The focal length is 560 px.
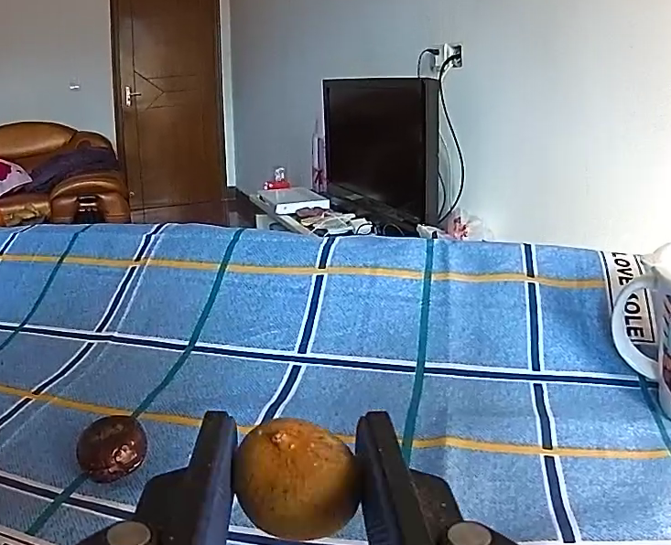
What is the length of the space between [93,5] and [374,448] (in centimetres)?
455.3

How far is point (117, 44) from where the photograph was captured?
12.811 ft

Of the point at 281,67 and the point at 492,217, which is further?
the point at 281,67

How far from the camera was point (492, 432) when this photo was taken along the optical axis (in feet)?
0.94

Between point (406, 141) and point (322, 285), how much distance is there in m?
1.34

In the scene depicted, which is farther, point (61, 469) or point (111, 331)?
point (111, 331)

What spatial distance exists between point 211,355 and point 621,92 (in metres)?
1.14

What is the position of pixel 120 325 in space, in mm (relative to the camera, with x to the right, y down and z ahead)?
(-160, 39, 396)

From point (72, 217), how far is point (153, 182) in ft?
4.37

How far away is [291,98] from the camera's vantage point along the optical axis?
310.2 cm

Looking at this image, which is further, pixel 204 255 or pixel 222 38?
pixel 222 38

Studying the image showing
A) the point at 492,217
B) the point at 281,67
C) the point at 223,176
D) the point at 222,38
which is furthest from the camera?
the point at 223,176

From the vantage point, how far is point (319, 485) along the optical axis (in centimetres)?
10.1

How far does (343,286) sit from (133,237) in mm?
193

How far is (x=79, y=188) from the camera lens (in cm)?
312.6

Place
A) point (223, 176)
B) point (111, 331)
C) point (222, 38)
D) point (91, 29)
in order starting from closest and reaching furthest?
point (111, 331) < point (91, 29) < point (222, 38) < point (223, 176)

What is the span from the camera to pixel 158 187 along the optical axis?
4.37 meters

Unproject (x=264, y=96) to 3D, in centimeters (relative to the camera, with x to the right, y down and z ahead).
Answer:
(-46.4, -117.8, 361.2)

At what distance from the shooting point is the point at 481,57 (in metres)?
1.54

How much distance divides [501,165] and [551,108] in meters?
0.26

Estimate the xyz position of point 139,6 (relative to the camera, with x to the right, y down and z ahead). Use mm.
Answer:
(-1505, -2110, 3886)

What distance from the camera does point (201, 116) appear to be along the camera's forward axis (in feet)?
14.35

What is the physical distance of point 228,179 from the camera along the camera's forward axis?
15.160 ft
